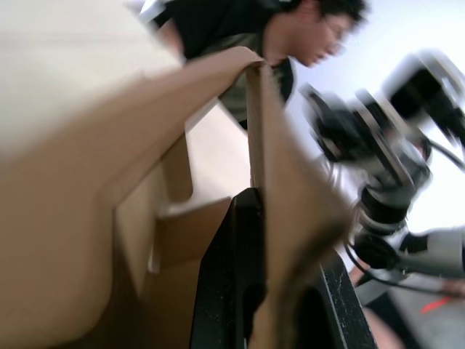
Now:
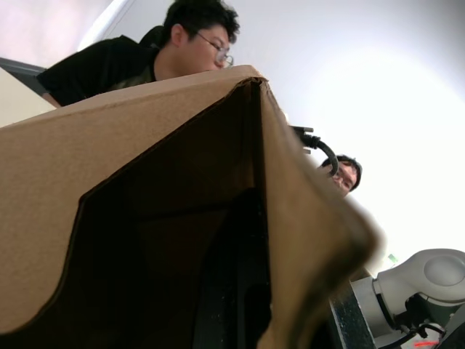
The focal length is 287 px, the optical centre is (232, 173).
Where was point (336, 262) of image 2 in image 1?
on the gripper
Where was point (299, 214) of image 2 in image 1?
on the gripper
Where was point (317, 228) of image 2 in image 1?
on the gripper
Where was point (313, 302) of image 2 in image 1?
on the gripper
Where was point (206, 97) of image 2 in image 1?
moved
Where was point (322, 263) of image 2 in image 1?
on the gripper
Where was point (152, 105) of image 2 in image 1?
moved
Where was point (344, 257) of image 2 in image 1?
on the gripper
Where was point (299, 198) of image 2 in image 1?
on the gripper
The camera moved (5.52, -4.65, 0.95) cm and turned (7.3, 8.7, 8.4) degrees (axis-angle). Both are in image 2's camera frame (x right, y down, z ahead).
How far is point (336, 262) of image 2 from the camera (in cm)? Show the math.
Same point in image 1: it moves with the camera, so can't triangulate
Estimated depth ≈ 4.2 cm
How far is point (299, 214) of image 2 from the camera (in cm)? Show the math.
Same point in image 1: it moves with the camera, so can't triangulate
Estimated depth ≈ 5.2 cm
